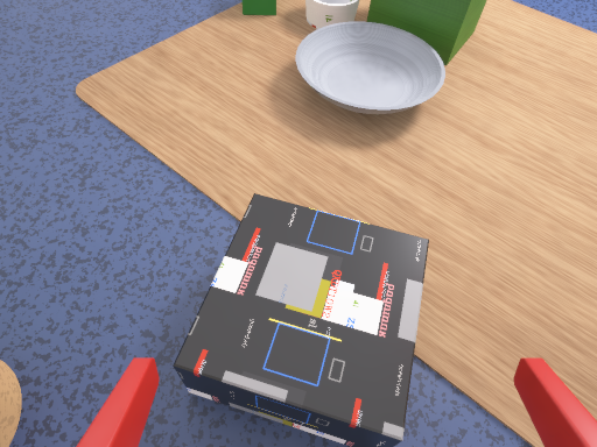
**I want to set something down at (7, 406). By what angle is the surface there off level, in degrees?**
90°

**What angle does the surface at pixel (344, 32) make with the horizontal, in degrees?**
53°

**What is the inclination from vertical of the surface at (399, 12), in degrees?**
0°

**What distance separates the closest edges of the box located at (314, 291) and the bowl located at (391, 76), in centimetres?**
10.8cm

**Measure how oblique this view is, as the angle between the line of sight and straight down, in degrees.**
36°

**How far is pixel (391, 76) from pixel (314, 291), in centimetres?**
22.9cm

